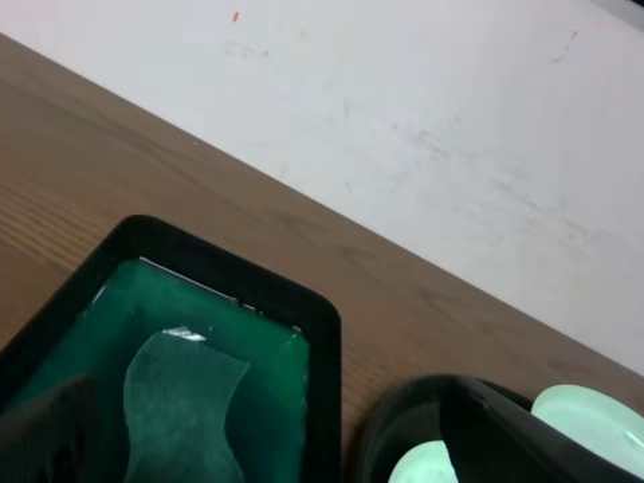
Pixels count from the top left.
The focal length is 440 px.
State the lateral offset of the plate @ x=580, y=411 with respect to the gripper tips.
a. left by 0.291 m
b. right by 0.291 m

b.

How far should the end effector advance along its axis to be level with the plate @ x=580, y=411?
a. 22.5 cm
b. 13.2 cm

a.

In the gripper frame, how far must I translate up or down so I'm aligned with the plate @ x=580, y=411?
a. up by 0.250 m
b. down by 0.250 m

b.

